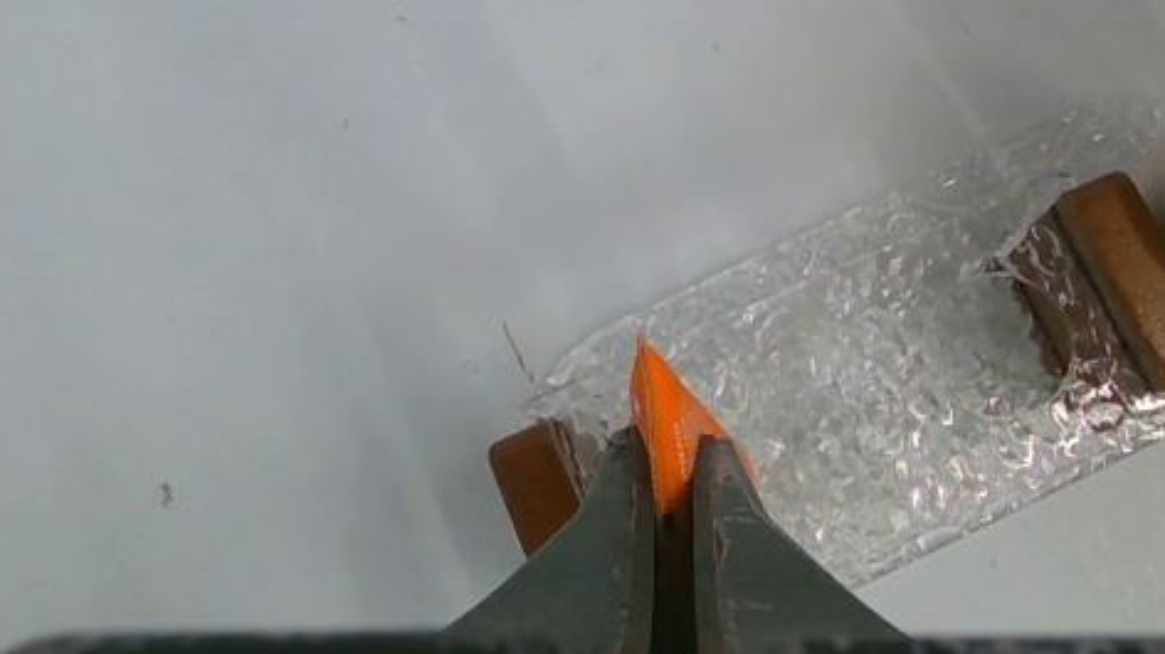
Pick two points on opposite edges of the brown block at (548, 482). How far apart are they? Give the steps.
Physical size: about 2.1 cm
Edge pixels: (503, 501), (579, 470)
Apparent size = sqrt((579 - 503)^2 + (501 - 470)^2) = 82 px
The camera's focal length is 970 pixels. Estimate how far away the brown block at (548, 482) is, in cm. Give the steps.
Depth = focal length * physical size / apparent size = 970 * 2.1 / 82 = 24.8 cm
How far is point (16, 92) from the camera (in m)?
0.39
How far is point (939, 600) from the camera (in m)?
0.32
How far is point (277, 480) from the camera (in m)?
0.35
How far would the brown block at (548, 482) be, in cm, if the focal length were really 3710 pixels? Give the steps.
Depth = focal length * physical size / apparent size = 3710 * 2.1 / 82 = 95.0 cm
